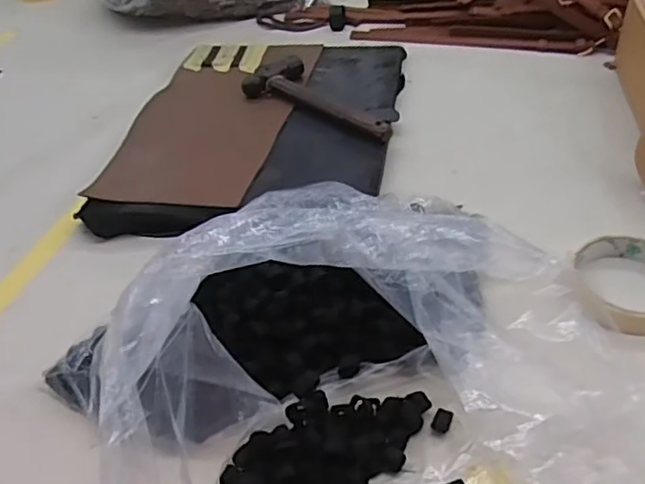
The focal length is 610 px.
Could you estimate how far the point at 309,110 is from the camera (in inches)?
25.90

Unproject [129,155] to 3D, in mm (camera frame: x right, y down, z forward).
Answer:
(-194, -87, 613)

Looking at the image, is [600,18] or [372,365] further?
[600,18]

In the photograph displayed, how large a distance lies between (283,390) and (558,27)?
64.2 centimetres

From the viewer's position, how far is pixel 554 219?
52.0 centimetres

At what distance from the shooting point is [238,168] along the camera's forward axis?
60.3cm

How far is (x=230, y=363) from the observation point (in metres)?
0.329

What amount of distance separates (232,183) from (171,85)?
222 millimetres

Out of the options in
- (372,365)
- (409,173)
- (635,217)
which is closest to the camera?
(372,365)

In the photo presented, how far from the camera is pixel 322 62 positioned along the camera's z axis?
0.754 metres

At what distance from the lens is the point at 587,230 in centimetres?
50.3

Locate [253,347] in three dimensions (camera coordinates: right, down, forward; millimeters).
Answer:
(-45, 68, 397)

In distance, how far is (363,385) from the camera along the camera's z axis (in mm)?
397

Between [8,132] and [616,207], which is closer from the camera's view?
[616,207]

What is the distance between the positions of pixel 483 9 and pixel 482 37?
0.147ft

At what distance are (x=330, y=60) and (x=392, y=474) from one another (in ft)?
1.802

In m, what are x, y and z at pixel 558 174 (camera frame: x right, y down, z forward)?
(0.221, -0.064, 0.567)

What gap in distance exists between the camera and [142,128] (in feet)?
2.144

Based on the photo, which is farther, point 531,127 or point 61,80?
point 61,80

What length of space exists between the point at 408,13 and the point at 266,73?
0.297 meters

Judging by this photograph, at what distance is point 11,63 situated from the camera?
2.743ft

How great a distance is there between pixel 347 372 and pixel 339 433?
1.88 inches

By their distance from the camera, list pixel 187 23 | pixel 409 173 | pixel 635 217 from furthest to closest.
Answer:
pixel 187 23 → pixel 409 173 → pixel 635 217
